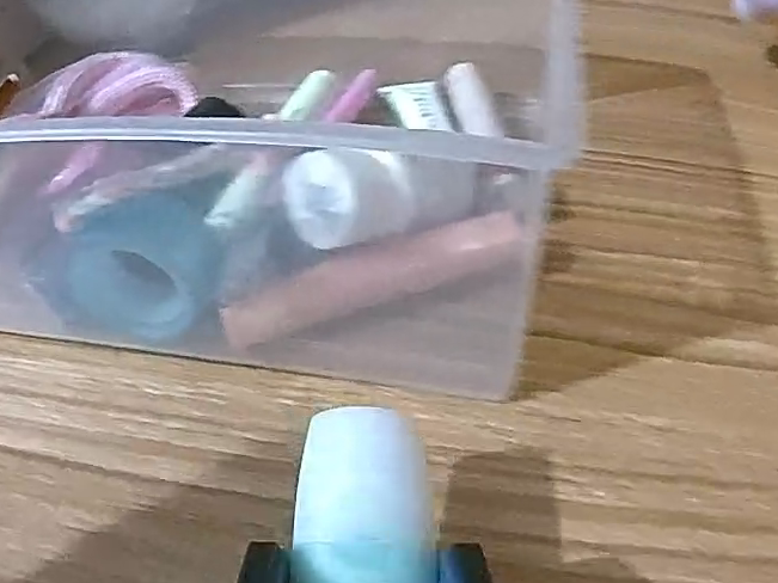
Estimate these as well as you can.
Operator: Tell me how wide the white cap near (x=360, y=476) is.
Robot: around 2.3 cm
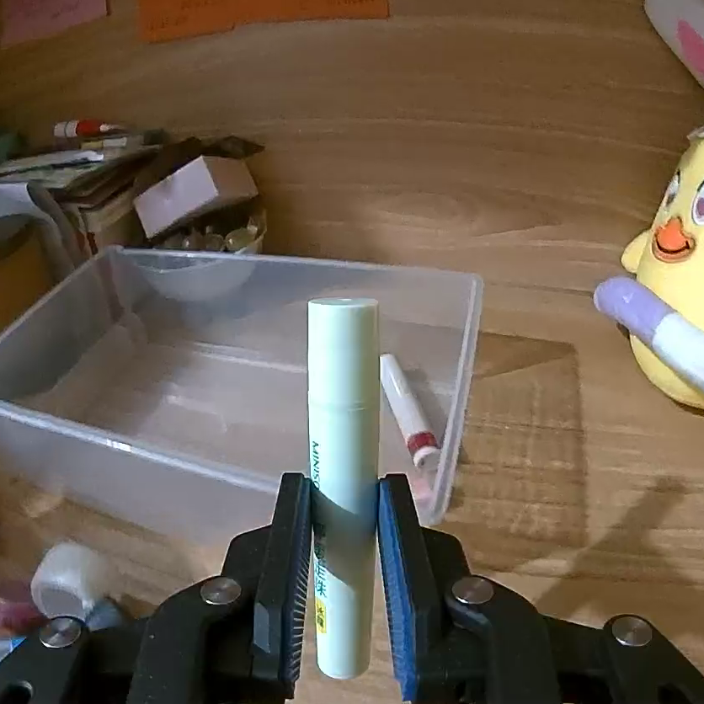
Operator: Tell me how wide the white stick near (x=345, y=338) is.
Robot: around 1.4 cm
